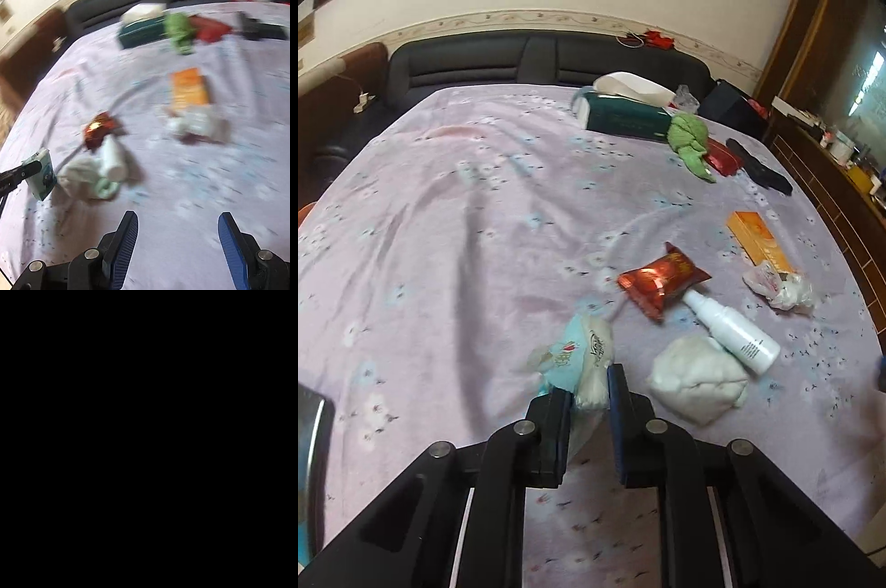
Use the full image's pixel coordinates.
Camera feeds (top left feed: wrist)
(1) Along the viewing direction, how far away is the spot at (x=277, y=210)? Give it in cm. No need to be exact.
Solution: About 17 centimetres.
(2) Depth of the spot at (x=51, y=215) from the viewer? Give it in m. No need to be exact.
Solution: I'd say 0.30 metres.
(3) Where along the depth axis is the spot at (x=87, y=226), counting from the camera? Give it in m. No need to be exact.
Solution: The camera is 0.26 metres from the spot at (x=87, y=226).
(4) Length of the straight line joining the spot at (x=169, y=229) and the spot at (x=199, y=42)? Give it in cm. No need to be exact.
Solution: About 40 centimetres.
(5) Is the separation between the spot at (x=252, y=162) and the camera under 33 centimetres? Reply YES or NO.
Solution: YES
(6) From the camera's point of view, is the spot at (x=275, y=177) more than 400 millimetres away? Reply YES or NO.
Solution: NO
